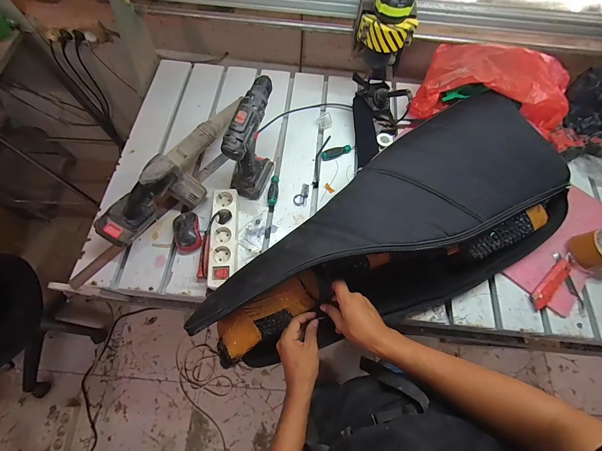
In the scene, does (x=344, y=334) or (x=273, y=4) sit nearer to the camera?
(x=344, y=334)

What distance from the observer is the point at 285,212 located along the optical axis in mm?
673

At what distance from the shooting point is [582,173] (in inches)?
28.64

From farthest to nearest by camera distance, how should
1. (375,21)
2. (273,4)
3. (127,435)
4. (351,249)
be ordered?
(127,435) > (273,4) > (375,21) > (351,249)

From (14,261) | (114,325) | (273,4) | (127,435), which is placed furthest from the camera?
(114,325)

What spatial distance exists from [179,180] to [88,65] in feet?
2.73

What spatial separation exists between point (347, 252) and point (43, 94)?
1.50 metres

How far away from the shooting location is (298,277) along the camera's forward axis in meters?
0.51

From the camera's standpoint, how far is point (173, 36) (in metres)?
0.92

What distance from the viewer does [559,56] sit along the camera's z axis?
732mm

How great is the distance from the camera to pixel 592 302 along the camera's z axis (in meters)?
0.61

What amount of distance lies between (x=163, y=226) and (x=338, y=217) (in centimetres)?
41.6

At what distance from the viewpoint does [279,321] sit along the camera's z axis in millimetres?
514

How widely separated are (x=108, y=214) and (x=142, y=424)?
3.612ft

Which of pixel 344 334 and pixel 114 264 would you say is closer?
pixel 344 334

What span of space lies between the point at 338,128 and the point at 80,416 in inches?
60.95

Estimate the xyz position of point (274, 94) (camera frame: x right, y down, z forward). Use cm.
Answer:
(-7.9, -38.6, 81.5)

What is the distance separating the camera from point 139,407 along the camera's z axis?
119.0cm

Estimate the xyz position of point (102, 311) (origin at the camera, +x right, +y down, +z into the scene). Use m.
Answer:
(-0.925, 0.401, 1.284)

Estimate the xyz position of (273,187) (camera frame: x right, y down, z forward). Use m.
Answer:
(-0.069, -0.093, 0.679)

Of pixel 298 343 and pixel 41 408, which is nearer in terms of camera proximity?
pixel 298 343

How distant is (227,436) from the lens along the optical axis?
115.6cm

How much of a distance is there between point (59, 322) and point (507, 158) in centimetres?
170.0
